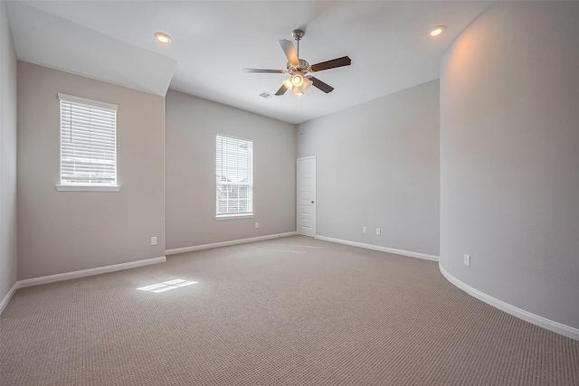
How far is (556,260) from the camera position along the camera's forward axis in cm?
201

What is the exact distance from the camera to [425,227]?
429cm

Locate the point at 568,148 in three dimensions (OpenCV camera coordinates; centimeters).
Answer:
(223, -35, 195)

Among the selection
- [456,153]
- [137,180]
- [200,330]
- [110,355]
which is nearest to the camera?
[110,355]

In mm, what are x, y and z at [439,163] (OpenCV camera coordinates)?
(2538, -506, 4129)

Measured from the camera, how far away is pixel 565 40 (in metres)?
1.96

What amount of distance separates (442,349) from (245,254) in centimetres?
337

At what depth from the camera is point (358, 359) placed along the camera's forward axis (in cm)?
166

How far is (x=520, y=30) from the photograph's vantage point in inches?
88.3

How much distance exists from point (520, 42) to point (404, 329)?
2787mm

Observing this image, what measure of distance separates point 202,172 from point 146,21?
8.96 ft

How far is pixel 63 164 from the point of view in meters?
3.21

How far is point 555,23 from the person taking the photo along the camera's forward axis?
6.60 ft

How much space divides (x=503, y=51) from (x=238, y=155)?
4.62m

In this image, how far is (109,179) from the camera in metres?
3.55

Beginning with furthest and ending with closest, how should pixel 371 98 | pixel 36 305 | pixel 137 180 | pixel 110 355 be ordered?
1. pixel 371 98
2. pixel 137 180
3. pixel 36 305
4. pixel 110 355

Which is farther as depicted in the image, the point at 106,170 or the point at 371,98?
the point at 371,98

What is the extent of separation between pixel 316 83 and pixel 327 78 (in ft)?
3.14

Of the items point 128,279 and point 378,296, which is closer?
point 378,296

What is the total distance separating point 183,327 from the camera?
2047 mm

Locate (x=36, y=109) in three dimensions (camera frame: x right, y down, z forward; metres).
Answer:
(-3.14, -1.03, 3.03)

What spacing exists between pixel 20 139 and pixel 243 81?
9.94 feet

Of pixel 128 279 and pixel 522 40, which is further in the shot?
pixel 128 279
